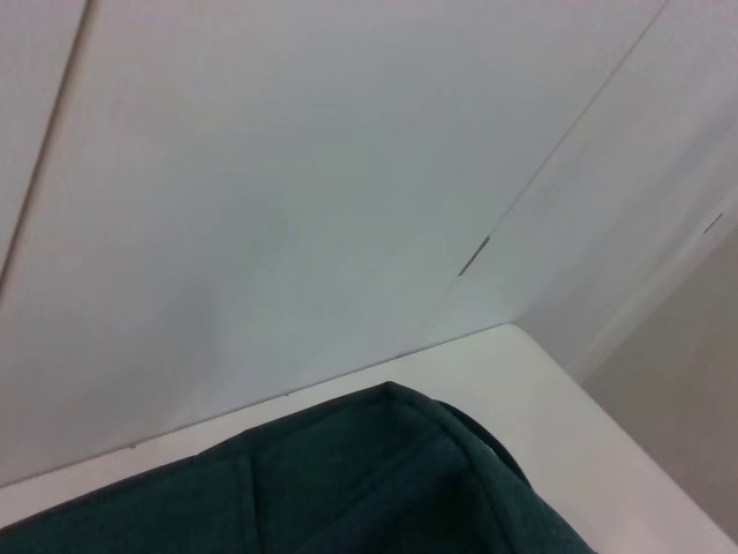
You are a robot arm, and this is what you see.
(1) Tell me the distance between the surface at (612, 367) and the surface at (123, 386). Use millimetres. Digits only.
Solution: 1620
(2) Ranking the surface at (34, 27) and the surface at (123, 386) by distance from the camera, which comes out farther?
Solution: surface at (123, 386)
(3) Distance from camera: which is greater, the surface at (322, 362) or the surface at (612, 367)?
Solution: surface at (612, 367)
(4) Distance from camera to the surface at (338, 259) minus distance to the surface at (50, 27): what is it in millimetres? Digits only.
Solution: 223
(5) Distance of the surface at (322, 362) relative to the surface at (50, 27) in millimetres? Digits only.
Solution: 363
